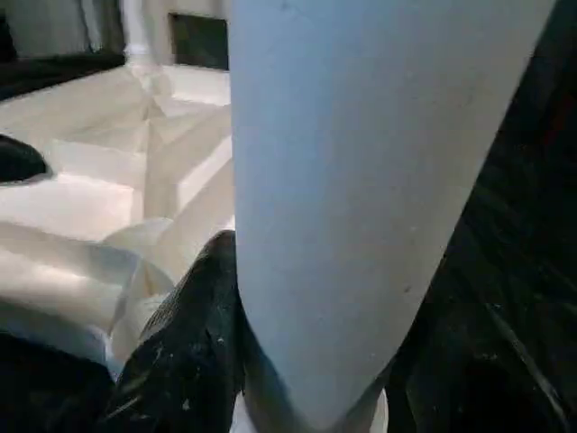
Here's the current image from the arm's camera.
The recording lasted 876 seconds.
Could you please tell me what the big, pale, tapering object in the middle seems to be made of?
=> It seems to be made of plastic.
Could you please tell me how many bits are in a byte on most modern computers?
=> Eight bits
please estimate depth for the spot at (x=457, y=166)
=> about 48 millimetres
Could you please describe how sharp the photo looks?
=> The photo looks rather soft and slightly blurry.
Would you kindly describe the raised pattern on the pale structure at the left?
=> Intersecting ribs forming compartments
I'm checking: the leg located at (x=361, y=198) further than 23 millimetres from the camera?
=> yes
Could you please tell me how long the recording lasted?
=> 876 seconds
